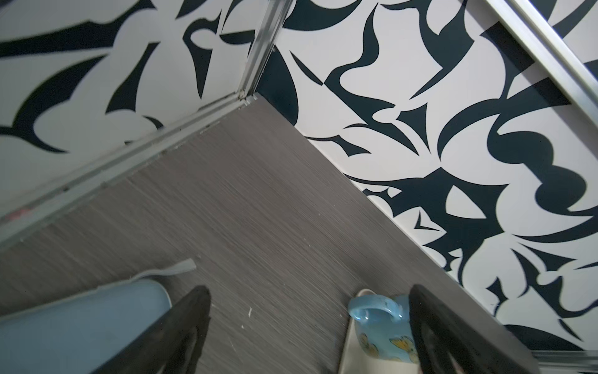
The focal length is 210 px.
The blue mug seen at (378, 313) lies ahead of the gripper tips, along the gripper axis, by 14 centimetres.
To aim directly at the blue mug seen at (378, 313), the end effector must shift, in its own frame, down.
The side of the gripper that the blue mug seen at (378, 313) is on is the right.
